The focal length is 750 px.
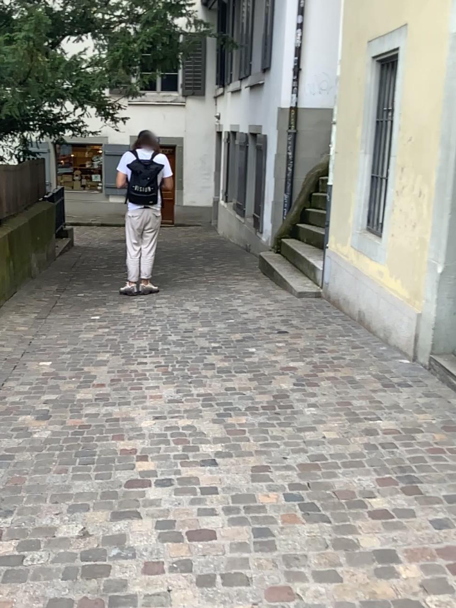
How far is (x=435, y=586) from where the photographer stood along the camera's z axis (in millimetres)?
2455

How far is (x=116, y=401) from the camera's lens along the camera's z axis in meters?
4.49

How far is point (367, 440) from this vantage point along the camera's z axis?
3752 millimetres

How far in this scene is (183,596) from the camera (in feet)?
7.83

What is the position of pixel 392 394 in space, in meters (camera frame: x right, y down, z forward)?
(0.97, 0.54, 4.46)

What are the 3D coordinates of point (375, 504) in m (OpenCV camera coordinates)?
(0.60, 0.82, 3.05)

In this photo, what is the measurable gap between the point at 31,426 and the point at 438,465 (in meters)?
2.13

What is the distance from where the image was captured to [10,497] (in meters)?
3.15

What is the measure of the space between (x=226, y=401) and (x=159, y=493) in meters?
1.30

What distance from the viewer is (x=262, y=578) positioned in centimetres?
250

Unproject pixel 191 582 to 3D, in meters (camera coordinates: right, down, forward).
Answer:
(-0.12, 0.94, 2.47)

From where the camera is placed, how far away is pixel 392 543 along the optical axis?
8.95 feet

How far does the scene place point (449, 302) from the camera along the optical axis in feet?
16.0

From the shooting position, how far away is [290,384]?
4.72 meters
